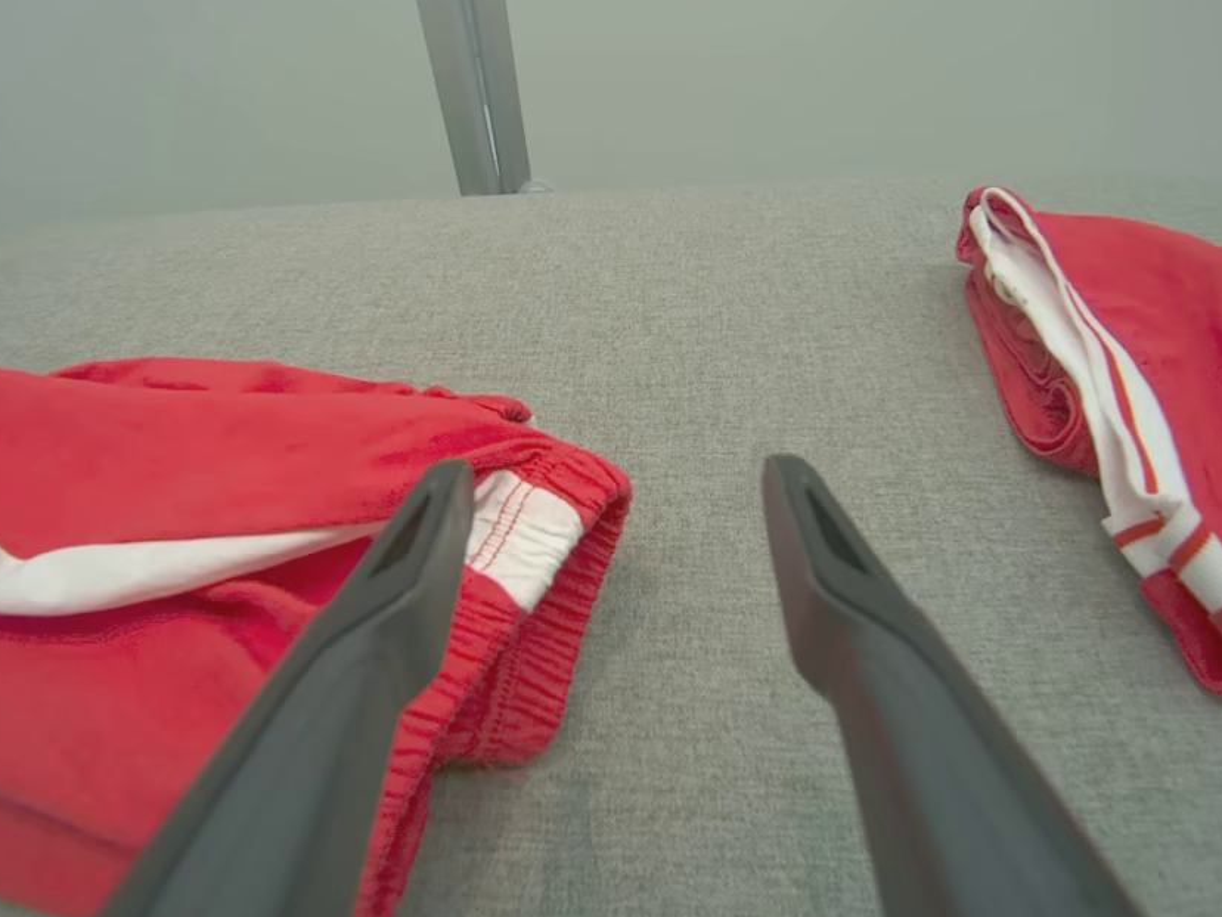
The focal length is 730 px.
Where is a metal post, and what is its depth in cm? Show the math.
Position in the image: (465, 42)
Edge pixels: (426, 47), (511, 34)
Size in the image = √((511 − 426)² + (47 − 34)²) = 86 px
Actual size ≈ 7.2 cm
Depth = focal length × actual size / size in the image = 730 × 7.2 / 86 = 61.1 cm
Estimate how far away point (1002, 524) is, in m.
0.198
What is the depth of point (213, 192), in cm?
69.1
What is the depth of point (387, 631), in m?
0.080
